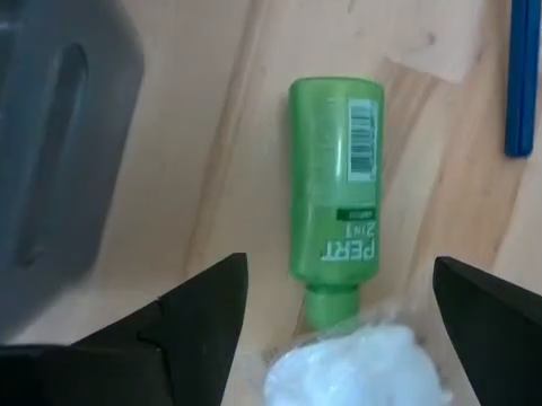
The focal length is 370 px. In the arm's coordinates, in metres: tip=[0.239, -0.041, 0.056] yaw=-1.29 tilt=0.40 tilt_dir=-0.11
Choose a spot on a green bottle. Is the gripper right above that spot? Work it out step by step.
Green bottle: pixel (333, 193)
Spot straight below the gripper: (324, 258)
Gap right in the image ~ 0.004 m
Gap up in the image ~ 0.025 m
Image right, in the arm's axes = (cos(yaw), sin(yaw)) = (cos(-1.29), sin(-1.29)) = (0.277, -0.961)
Image up, in the arm's axes = (-sin(yaw), cos(yaw)) = (0.961, 0.277)
Move = gap right * image right + gap up * image up = 0.004 * (0.277, -0.961) + 0.025 * (0.961, 0.277) = (0.025, 0.003) m
Goal = tip + move = (0.239, -0.041) + (0.025, 0.003) = (0.264, -0.038) m
Distance to move = sqrt(0.025**2 + 0.003**2) = 0.025 m
Lined up (within 0.02 m)? 0.025 >= 0.02, so no
